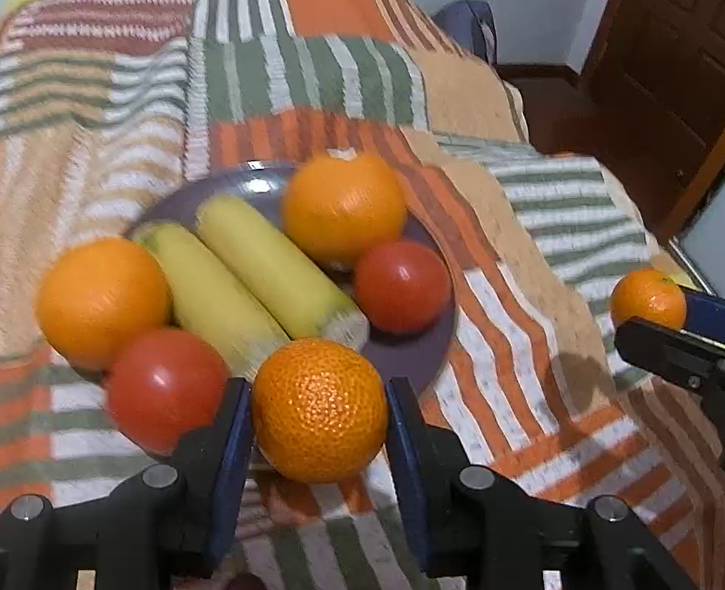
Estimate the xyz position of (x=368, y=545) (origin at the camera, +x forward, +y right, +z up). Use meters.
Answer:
(0.169, 0.004, -0.104)

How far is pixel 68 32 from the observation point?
12.22 inches

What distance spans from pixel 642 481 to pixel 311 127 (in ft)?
1.054

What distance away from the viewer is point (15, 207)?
23.3 cm

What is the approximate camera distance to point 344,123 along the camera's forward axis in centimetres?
35.0

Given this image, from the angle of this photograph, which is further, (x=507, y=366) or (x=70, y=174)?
(x=70, y=174)

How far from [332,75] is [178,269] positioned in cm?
23.6

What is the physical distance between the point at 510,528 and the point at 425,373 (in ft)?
0.468

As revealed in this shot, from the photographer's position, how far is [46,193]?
0.816ft

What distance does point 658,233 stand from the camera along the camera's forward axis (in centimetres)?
113.1

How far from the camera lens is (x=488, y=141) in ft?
1.370

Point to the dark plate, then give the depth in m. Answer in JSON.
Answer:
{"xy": [411, 350], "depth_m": 0.220}

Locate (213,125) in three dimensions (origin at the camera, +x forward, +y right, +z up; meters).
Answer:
(0.318, -0.113, 0.130)

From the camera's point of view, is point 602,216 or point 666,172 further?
point 666,172

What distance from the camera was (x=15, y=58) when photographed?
0.278 meters

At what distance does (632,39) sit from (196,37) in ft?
6.316

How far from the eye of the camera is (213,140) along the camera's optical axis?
1.021ft

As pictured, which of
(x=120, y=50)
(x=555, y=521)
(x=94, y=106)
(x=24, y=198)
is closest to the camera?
(x=555, y=521)
